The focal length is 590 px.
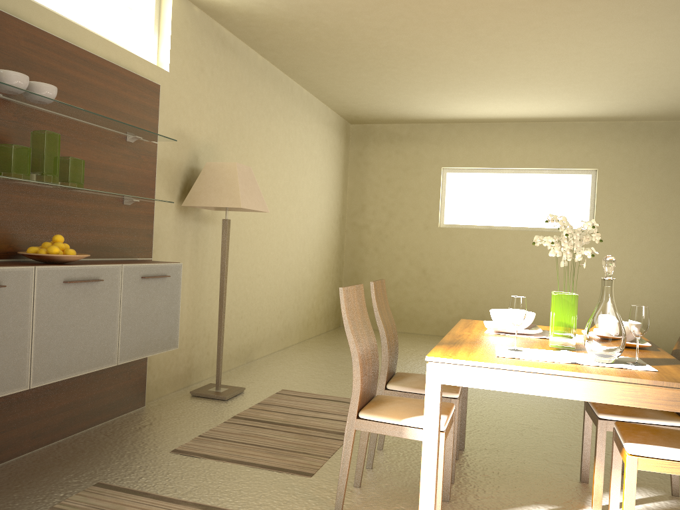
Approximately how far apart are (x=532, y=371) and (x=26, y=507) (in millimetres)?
2208

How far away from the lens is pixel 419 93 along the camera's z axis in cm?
675

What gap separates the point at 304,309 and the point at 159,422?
3.51 metres

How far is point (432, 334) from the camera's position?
8.32 m

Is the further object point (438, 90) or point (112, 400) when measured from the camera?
point (438, 90)

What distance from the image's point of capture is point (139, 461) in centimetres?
313

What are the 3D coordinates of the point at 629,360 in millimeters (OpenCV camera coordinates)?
(1198, 435, 2434)

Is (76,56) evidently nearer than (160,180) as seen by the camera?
Yes

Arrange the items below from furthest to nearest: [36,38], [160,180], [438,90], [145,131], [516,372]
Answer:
1. [438,90]
2. [160,180]
3. [145,131]
4. [36,38]
5. [516,372]

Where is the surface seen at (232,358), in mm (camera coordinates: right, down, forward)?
(-1000, 957, 5456)

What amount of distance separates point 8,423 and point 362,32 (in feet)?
12.5

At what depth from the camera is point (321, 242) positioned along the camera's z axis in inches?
304

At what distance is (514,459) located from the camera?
3.46 metres

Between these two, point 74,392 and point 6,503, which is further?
point 74,392

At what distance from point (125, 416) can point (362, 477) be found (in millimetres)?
1801

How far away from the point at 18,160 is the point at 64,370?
3.40ft

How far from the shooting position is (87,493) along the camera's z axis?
2.71m

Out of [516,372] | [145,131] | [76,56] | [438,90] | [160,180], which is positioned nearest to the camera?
[516,372]

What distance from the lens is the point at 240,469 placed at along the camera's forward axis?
3.10 metres

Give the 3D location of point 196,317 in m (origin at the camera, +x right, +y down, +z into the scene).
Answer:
(-1.17, 0.51, 4.82)

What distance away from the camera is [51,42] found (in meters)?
3.16

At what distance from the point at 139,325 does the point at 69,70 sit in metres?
1.50

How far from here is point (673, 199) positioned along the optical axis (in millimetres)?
7428
